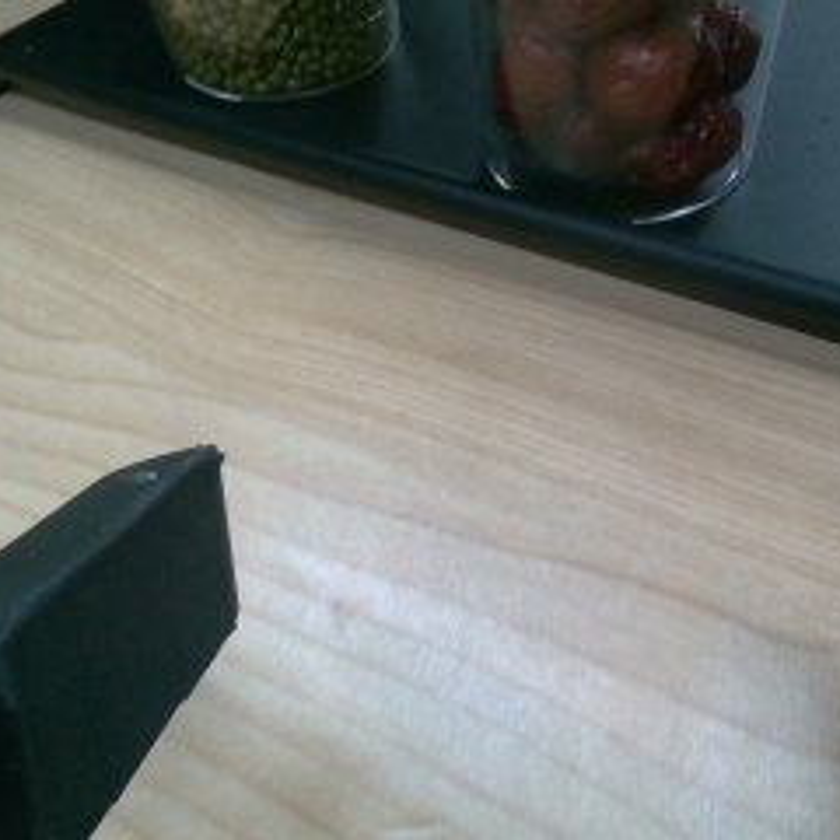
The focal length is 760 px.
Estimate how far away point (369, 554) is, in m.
0.127
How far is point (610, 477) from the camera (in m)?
0.135
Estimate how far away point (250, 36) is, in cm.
18.9
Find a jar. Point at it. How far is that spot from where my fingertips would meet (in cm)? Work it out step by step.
Where the fingertips would meet: pixel (597, 463), depth ≈ 11.2 cm
Jar: pixel (253, 47), depth ≈ 19.1 cm
Ahead = object depth − fingertip depth = 19.1 − 11.2 = 7.9 cm
Right of the fingertips ≈ -8.0 cm
Down from the fingertips ≈ -10.0 cm
Straight-line distance = √(ahead² + right² + down²) = √(7.9² + (-8.0)² + (-10.0)²) = 15.0 cm
